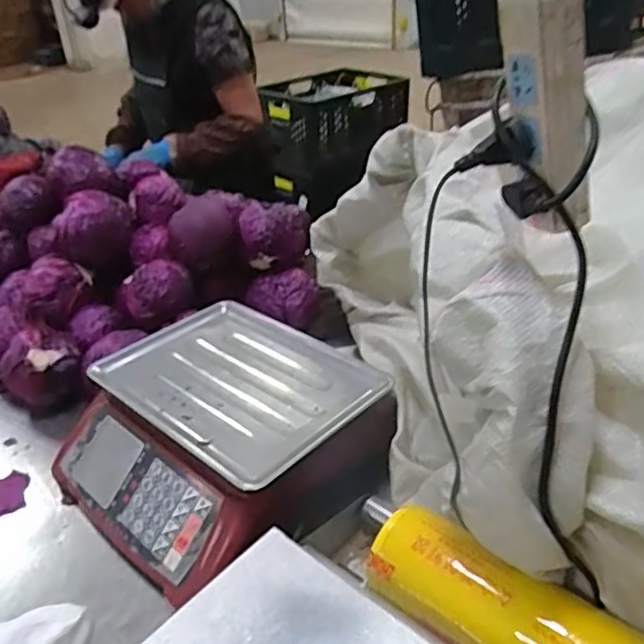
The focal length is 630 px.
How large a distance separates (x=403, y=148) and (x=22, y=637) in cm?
70.3

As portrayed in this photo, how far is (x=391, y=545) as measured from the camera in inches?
22.44

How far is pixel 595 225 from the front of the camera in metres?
0.608

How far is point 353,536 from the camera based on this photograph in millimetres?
705

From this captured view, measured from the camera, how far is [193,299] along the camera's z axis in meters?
1.027

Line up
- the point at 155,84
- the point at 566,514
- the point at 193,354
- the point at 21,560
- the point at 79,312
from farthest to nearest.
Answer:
the point at 155,84
the point at 79,312
the point at 193,354
the point at 21,560
the point at 566,514

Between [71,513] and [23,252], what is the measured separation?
0.565 metres

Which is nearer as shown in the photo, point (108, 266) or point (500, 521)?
point (500, 521)

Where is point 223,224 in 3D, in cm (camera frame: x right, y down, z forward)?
(-17.0, -16.9, 109.1)

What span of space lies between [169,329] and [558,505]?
1.937 ft

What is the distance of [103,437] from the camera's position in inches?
30.34

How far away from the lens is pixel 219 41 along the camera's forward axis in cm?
159.1

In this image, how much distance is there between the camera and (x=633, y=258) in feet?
1.817

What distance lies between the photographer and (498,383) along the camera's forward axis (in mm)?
442

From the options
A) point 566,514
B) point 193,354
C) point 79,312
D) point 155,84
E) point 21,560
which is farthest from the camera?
point 155,84

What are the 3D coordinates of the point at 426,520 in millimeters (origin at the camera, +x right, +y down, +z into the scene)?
(95, 180, 575)

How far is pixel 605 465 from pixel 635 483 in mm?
25

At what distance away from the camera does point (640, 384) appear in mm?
450

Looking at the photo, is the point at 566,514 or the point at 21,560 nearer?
the point at 566,514

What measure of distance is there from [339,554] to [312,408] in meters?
0.163

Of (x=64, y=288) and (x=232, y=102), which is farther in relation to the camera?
(x=232, y=102)

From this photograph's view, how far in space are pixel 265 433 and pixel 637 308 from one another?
0.400 m

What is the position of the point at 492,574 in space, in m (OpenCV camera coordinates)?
(0.142, 0.211, 0.529)
